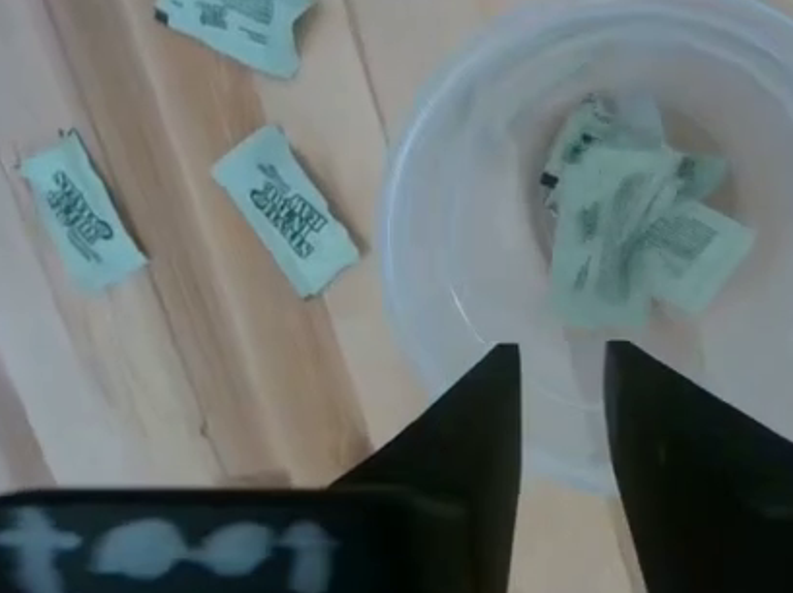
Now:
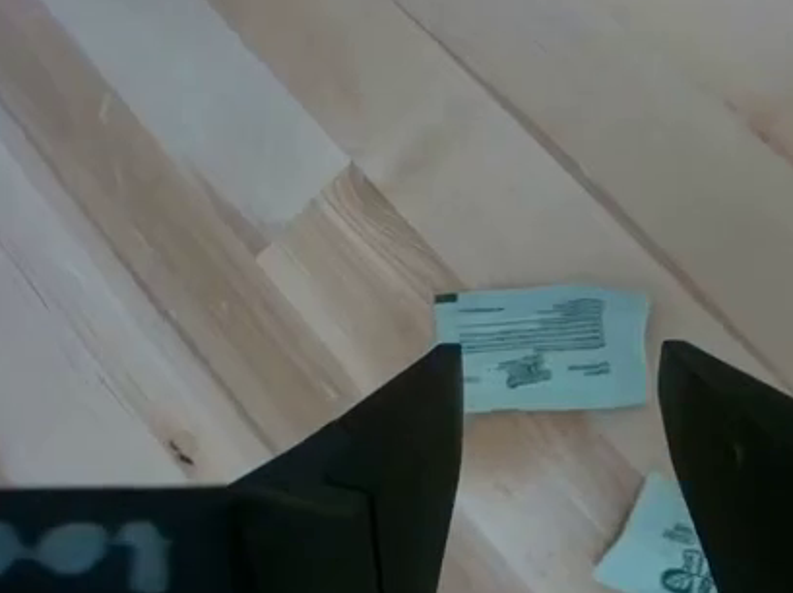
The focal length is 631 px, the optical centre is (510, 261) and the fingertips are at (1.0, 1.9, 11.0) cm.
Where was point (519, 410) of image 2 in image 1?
[204, 42]
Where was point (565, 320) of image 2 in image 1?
out of view
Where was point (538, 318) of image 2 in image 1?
out of view
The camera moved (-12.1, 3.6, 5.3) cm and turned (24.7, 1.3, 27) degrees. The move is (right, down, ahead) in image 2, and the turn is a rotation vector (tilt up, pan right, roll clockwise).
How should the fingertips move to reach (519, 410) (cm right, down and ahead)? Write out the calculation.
Same point in image 1: (204, 42)
Lens distortion: small
With the camera's turn undone = (204, 42) rotated by (-24.7, -1.3, -27) degrees = (185, 478)
Shift in x = 185 - 519 = -334 px
Pixels from centre = 185 - 510 = -325 px
Depth = (focal length * move right - pixels from centre * move ahead) / shift = (631 * (-12.1) - (-325) * 5.3) / (-334) = (-7635.1 - (-1722.5)) / (-334) = -5912.6 / (-334) = 17.7 cm
Right of the camera = (x - centre x) * depth / focal length = (519 - 510) * 17.7 / 631 = 0.3 cm
Down from the camera = (y - centre y) * depth / focal length = (410 - 261) * 17.7 / 631 = 4.2 cm
Offset = (right, down, depth) - fingertips = (0.3, 4.2, 17.7) - (1.0, 1.9, 11.0) = (-0.7, 2.3, 6.7) cm
Would closing now pinch that exact spot? no
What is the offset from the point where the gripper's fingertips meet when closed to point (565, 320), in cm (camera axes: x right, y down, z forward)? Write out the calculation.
Same point in image 1: out of view, so can't triangulate
Estimated depth: about 17.4 cm
Right of the camera = (x - centre x) * depth / focal length = (565 - 510) * 17.4 / 631 = 1.5 cm
Down from the camera = (y - centre y) * depth / focal length = (320 - 261) * 17.4 / 631 = 1.6 cm
Offset = (right, down, depth) - fingertips = (1.5, 1.6, 17.4) - (1.0, 1.9, 11.0) = (0.5, -0.3, 6.4) cm
Would closing now pinch that exact spot? no
